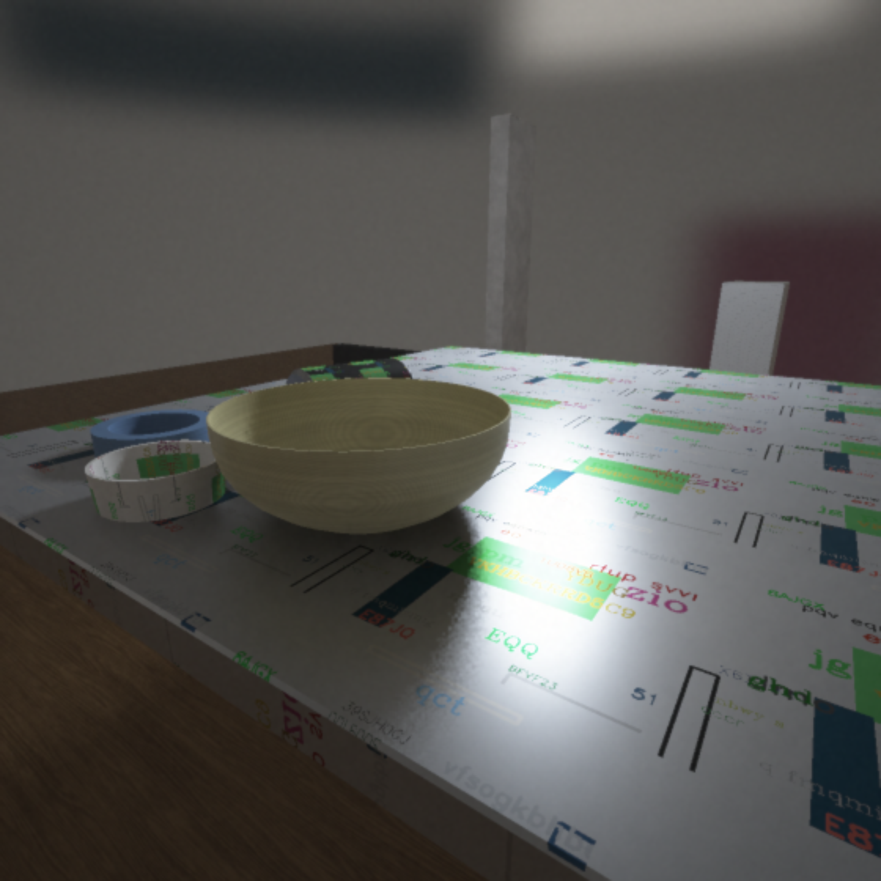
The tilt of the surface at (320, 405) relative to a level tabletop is 80 deg.
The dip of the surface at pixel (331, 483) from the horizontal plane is 82 deg.
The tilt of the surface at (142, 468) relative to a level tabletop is 85 deg.
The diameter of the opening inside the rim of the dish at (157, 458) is 8.4cm.
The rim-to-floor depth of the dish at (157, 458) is 2.7cm.
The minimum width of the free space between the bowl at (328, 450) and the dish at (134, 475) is 1.5cm.
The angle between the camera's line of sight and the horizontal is 17 deg.
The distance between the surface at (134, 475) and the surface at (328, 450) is 14.7cm.
